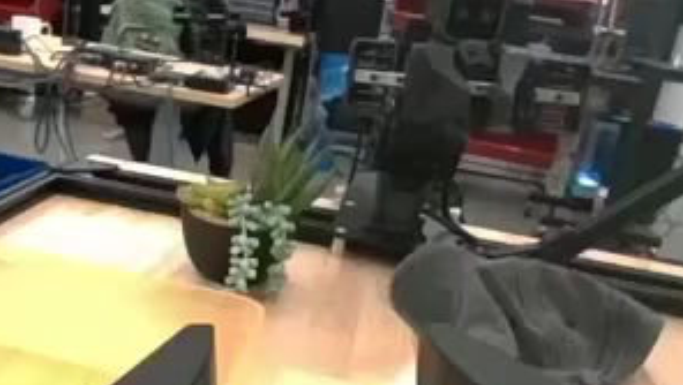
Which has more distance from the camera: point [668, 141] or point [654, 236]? Looks like point [668, 141].
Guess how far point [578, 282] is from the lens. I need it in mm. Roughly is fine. Around 615mm.
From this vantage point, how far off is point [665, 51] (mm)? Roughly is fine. Point [665, 51] sits about 3808mm away.
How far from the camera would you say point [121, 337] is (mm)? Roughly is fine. 462mm from the camera.
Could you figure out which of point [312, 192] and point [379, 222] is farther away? It's point [379, 222].
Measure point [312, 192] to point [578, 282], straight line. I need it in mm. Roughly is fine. Around 229mm, point to point.
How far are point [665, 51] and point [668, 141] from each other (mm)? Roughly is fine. Looks like 452mm.
